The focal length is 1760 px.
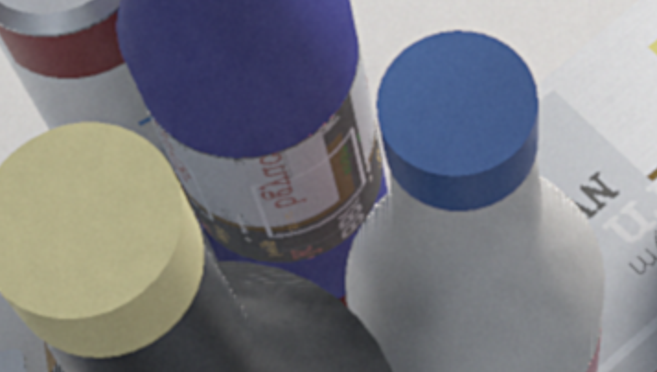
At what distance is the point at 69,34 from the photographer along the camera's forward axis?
0.461m

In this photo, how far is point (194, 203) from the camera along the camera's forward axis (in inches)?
20.14

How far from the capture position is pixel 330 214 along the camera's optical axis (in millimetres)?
503

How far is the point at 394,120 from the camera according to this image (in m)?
0.326

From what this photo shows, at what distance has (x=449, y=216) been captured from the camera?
34.0cm

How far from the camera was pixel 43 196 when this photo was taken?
0.819ft

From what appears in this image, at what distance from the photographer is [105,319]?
0.244m

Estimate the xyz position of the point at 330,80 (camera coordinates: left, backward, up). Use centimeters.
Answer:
(0.0, -44.3, 2.7)

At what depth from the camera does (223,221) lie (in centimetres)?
50.4

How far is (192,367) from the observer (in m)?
0.275
